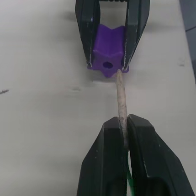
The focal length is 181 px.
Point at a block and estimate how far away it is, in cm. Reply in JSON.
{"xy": [108, 54], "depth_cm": 12.4}
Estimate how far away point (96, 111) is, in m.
0.138
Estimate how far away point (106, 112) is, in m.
0.138
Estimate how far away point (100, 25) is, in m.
0.130
